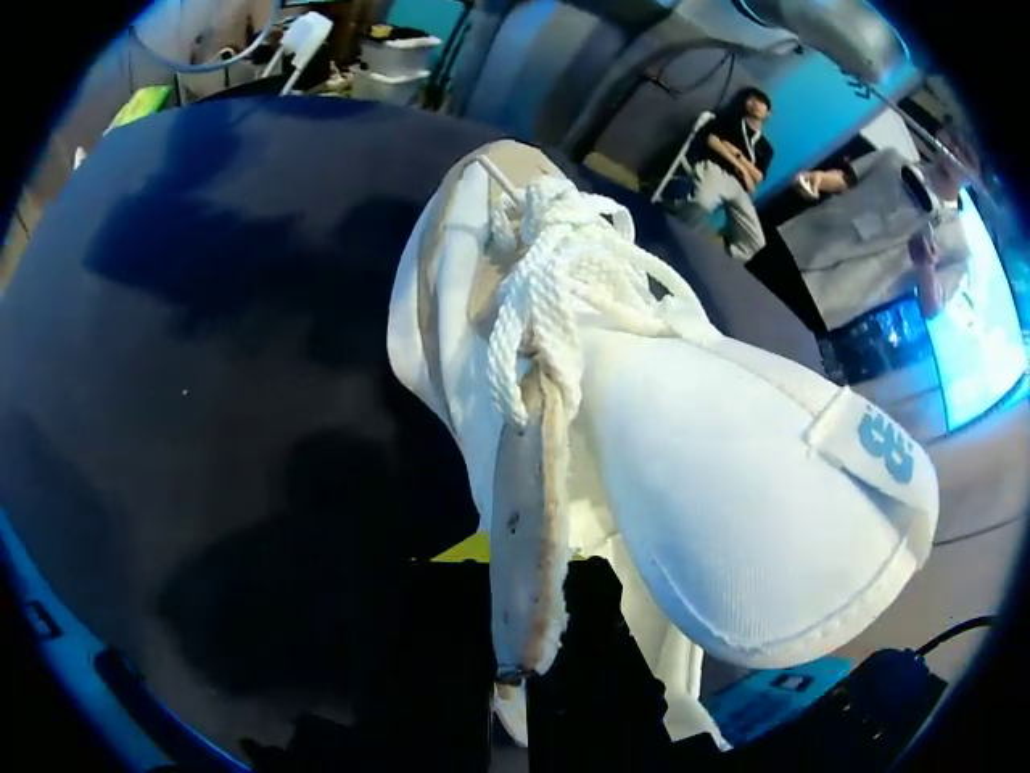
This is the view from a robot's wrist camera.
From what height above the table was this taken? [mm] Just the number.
210

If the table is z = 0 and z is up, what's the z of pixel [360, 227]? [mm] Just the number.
0

